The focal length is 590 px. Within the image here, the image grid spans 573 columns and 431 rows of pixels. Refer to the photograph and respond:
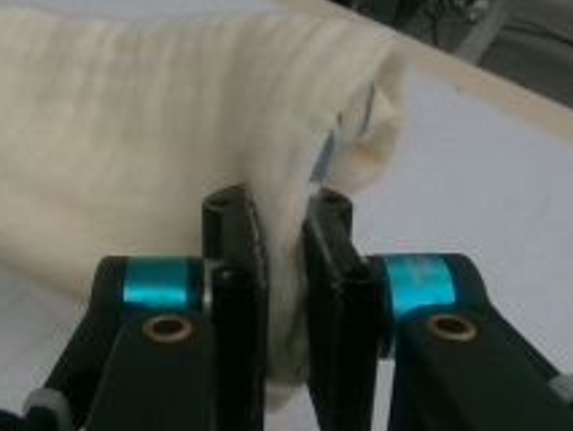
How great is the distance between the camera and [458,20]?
6.520 feet

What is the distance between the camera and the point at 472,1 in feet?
6.77

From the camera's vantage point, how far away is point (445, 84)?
360 mm

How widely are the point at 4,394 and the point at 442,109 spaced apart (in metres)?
0.27

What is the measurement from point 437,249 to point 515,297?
3.6 cm

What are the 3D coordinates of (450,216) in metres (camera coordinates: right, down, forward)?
(0.073, 0.001, 0.277)

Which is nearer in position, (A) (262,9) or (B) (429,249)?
(B) (429,249)

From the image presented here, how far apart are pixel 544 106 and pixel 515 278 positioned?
19.1 cm

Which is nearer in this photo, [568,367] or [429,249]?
[568,367]

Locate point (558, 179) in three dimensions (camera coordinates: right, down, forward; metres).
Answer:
(0.136, -0.018, 0.314)

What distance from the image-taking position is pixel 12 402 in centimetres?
17.4

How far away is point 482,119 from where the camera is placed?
341 mm

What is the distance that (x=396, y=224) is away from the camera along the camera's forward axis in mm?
267

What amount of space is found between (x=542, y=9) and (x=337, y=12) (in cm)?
201.9

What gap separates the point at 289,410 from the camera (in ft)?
0.64

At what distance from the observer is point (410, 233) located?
0.27 m

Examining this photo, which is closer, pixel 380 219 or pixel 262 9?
pixel 380 219
